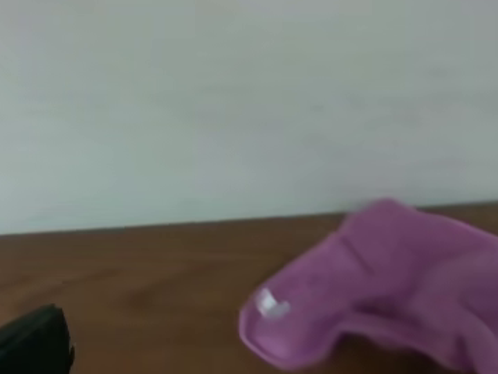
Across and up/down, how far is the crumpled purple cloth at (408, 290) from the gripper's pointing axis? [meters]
0.114 m to the right; 0.191 m down
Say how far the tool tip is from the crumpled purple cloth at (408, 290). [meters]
About 0.336 m
